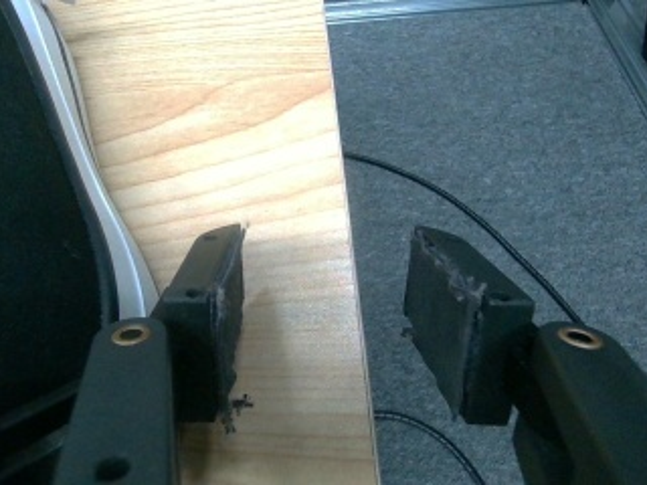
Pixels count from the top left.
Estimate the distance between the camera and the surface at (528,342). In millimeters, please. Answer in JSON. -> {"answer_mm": 75}
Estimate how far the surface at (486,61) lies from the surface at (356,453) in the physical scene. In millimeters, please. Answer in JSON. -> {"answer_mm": 1157}
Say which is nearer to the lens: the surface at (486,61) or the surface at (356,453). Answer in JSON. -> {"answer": "surface at (356,453)"}
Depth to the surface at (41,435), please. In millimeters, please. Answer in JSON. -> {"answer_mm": 58}
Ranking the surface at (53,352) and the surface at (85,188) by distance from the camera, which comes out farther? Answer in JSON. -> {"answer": "surface at (85,188)"}
